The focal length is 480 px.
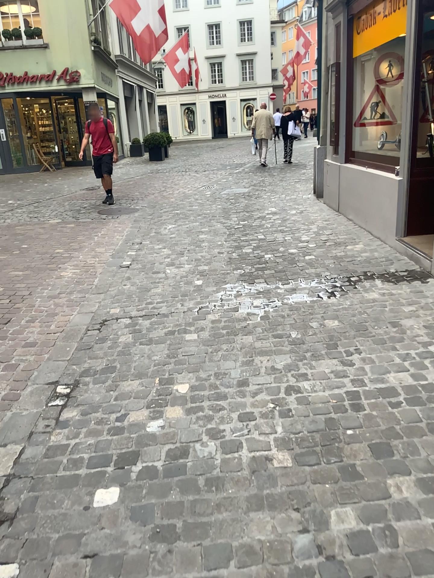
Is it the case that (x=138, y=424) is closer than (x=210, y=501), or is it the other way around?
(x=210, y=501)

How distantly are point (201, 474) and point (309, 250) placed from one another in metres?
3.24

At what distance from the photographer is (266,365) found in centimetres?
271

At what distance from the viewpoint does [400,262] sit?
4.25 meters

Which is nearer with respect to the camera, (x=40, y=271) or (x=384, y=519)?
(x=384, y=519)

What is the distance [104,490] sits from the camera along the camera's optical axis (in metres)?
1.90

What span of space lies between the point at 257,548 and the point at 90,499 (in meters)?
0.69

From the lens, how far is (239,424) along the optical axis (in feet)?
7.29

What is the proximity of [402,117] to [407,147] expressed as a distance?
0.28 meters

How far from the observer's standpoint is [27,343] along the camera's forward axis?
3.26 meters

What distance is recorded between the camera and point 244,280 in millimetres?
4148

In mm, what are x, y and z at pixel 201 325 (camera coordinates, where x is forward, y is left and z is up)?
(3344, 103, -296)

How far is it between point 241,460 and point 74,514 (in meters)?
0.68

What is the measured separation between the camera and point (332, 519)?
5.42 ft

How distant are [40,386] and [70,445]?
65cm

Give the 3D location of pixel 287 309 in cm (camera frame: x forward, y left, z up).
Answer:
(344, -51, -19)

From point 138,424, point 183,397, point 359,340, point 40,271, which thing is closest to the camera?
point 138,424

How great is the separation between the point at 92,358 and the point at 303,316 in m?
1.42

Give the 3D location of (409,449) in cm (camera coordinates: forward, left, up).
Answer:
(195, -79, -68)

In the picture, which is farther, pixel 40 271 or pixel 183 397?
pixel 40 271

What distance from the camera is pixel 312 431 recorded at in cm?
212

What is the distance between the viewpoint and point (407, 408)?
7.25 feet

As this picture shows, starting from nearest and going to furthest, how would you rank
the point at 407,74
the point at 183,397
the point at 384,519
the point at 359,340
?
the point at 384,519
the point at 183,397
the point at 359,340
the point at 407,74
